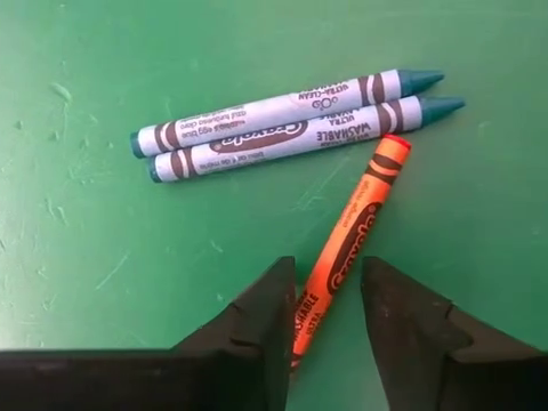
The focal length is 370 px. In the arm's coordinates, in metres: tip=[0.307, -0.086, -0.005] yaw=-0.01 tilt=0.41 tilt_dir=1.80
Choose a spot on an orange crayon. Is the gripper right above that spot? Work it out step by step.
Orange crayon: at (345, 242)
Going straight down, the gripper lands at: (330, 273)
Gap right in the picture ≈ 0.004 m
Gap up in the picture ≈ 0.009 m
Picture right, in the arm's axes = (cos(yaw), sin(yaw)) = (cos(-0.01), sin(-0.01)) = (1.000, -0.010)
Picture up, in the arm's axes = (-sin(yaw), cos(yaw)) = (0.010, 1.000)
Move = gap right × picture right + gap up × picture up = 0.004 × (1.000, -0.010) + 0.009 × (0.010, 1.000) = (0.004, 0.009) m
New position = tip + move = (0.307, -0.086) + (0.004, 0.009) = (0.311, -0.077) m
Distance to move = √(0.004² + 0.009²) = 0.010 m
Lined up (within 0.02 m)? 0.010 < 0.02, so yes
